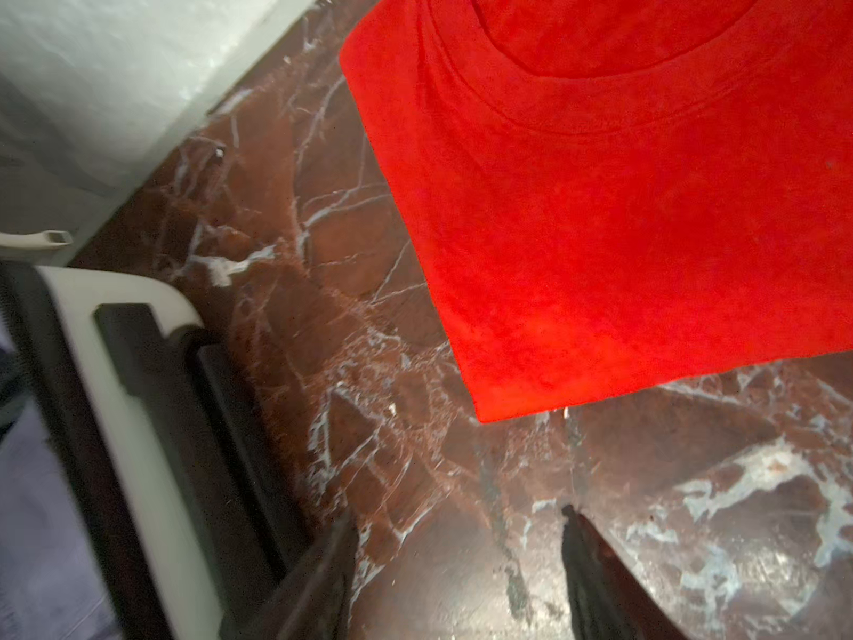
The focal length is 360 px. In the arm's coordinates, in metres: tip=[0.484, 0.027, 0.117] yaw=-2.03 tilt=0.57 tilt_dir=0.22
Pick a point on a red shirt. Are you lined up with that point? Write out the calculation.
Red shirt: pixel (689, 192)
Going straight down, the gripper lands at: (525, 416)
Gap right in the picture ≈ 0.071 m
Gap up in the picture ≈ 0.101 m
Picture right, in the arm's axes = (cos(yaw), sin(yaw)) = (cos(-2.03), sin(-2.03)) = (-0.443, -0.896)
Picture up, in the arm's axes = (-sin(yaw), cos(yaw)) = (0.896, -0.443)
Move = gap right * picture right + gap up * picture up = 0.071 * (-0.443, -0.896) + 0.101 * (0.896, -0.443) = (0.059, -0.108) m
Goal = tip + move = (0.484, 0.027) + (0.059, -0.108) = (0.543, -0.081) m
Distance to move = sqrt(0.059^2 + (-0.108)^2) = 0.123 m
Lined up (within 0.02 m)? 0.123 >= 0.02, so no
